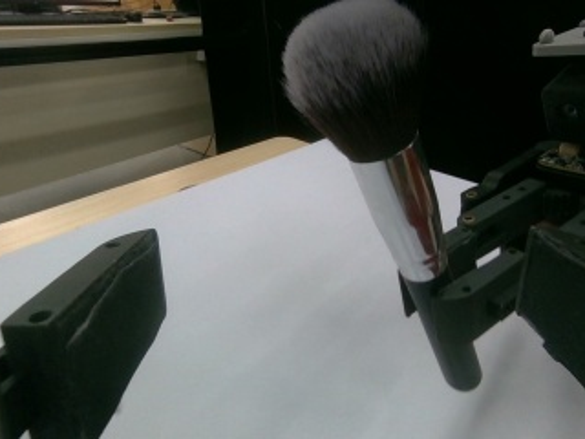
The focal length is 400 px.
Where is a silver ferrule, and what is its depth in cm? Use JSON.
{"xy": [393, 178], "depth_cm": 11.0}
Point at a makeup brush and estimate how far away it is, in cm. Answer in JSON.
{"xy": [353, 55], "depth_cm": 8.7}
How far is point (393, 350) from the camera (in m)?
0.27
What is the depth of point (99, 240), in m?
0.37
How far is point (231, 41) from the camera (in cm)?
130.7
